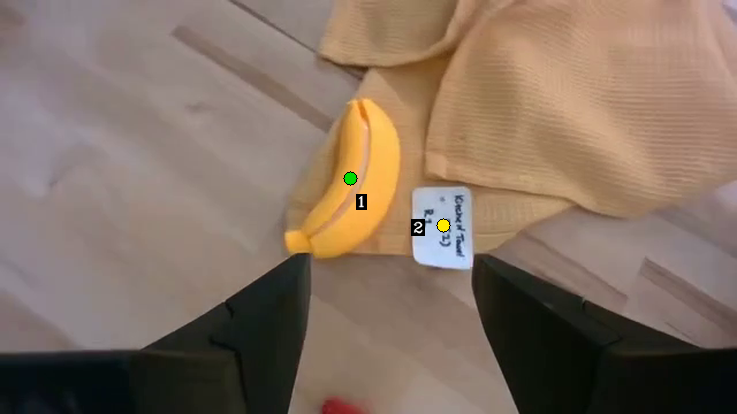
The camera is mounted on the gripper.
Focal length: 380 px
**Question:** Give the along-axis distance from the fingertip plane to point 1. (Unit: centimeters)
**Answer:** 9.7 centimetres.

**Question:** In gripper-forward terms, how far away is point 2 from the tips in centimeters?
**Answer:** 10.8 centimetres.

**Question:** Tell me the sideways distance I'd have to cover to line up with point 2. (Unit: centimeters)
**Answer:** 3.5 centimetres to the right.

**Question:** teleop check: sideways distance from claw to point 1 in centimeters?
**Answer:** 1.9 centimetres to the left.

